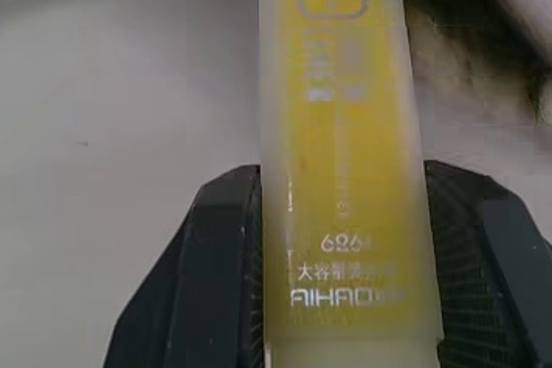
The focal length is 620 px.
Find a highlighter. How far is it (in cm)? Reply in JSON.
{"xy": [352, 305], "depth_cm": 7.8}
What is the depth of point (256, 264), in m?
0.074
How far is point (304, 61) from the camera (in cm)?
9.4
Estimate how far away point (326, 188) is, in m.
0.084
